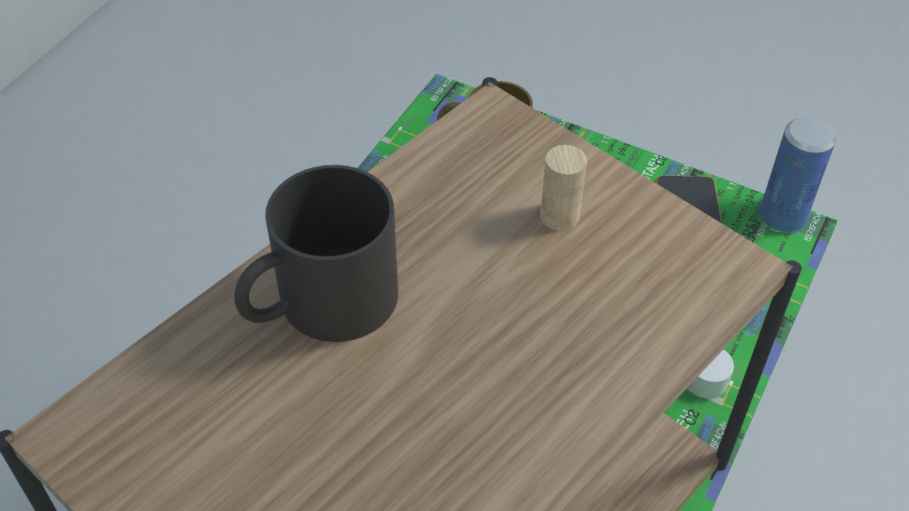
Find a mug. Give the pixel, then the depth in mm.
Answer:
(328, 228), 838 mm

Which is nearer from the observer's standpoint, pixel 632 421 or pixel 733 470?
pixel 632 421

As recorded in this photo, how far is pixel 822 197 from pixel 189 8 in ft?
5.31

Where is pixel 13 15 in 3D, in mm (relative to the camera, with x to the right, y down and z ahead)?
(-1022, -557, 2626)

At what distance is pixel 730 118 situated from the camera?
104.12 inches

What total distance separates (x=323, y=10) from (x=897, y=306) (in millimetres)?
1550

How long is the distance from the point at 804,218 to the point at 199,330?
28.66 inches

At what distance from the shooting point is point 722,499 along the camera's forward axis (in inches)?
79.17

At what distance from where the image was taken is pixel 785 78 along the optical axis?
2736mm

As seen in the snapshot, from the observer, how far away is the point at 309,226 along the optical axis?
82.8cm

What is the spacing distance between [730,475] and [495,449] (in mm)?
1398

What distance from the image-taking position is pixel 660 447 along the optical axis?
3.523 ft

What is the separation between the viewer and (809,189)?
1.22 m

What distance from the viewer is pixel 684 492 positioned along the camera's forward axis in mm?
1043

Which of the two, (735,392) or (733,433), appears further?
(735,392)

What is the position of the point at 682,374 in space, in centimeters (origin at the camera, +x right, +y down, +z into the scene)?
(15.9, 8.3, 79.1)

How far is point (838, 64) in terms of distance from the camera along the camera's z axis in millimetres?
2771

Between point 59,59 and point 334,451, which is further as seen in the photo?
point 59,59
